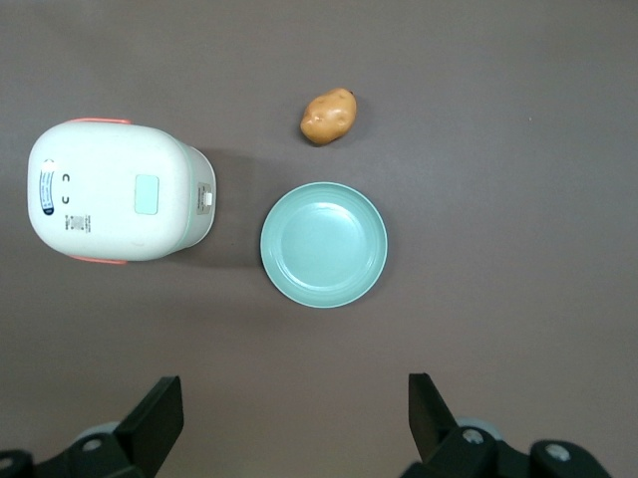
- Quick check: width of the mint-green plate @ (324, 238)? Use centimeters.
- 19.6 cm
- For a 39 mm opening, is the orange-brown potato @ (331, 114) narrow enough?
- No
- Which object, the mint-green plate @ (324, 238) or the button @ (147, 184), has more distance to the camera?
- The mint-green plate
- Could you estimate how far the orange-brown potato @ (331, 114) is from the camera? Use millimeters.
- 554 mm
